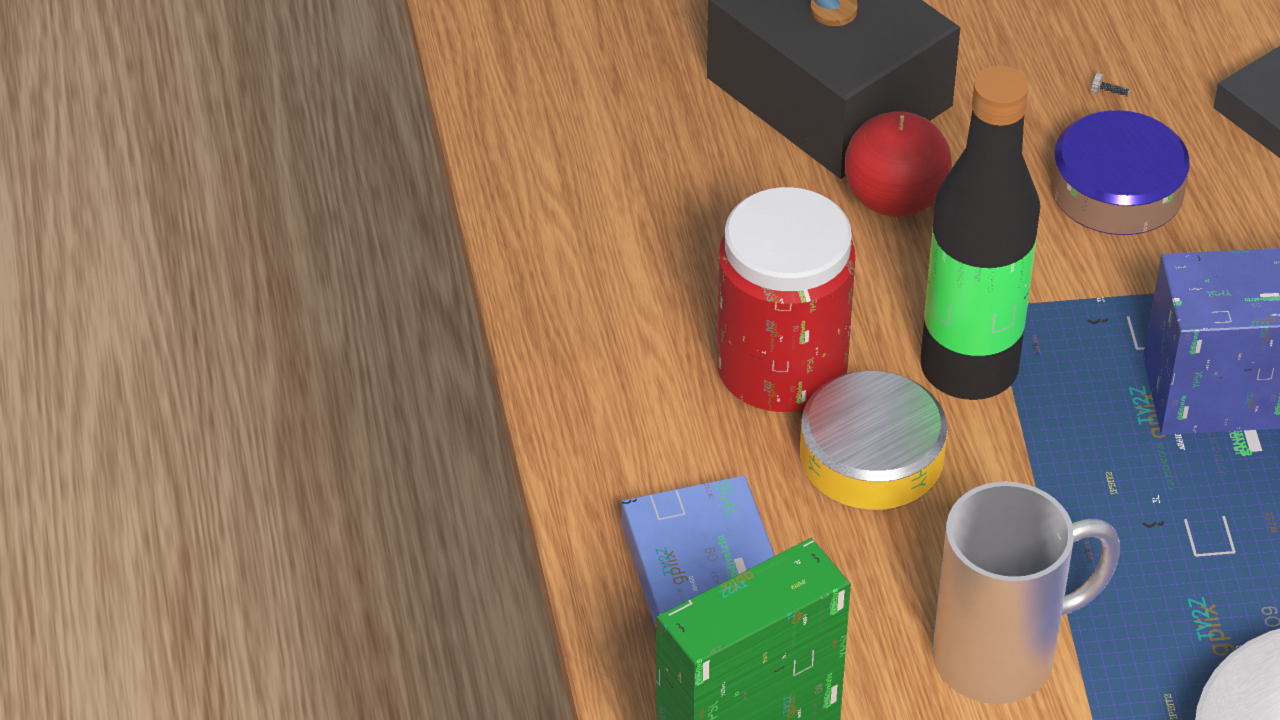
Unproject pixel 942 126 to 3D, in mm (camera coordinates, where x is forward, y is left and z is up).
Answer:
(2008, -197, 152)

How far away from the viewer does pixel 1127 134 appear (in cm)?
195.2

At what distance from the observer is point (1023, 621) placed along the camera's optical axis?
5.406ft

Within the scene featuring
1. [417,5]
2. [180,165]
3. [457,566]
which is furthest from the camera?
[180,165]

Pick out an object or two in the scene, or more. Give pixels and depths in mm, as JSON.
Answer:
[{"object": "mug", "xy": [1009, 614], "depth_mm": 1641}, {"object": "box", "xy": [693, 539], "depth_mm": 1749}]

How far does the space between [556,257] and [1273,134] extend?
18.47 inches

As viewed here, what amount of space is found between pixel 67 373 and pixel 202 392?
13.6 cm

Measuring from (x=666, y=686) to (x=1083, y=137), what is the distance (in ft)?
1.83

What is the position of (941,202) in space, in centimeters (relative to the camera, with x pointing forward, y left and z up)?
(176.0, -17.2, 9.0)

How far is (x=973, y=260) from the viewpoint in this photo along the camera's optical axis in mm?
1762

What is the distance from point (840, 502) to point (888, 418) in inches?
2.22

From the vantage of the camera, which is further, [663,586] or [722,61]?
[722,61]

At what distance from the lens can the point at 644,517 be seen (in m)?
1.76

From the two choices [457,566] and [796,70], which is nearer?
[796,70]

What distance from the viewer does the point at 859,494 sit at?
70.07 inches

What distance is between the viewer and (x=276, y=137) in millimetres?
3213

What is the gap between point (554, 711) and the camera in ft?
8.95

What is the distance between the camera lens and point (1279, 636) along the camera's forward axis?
1.67m
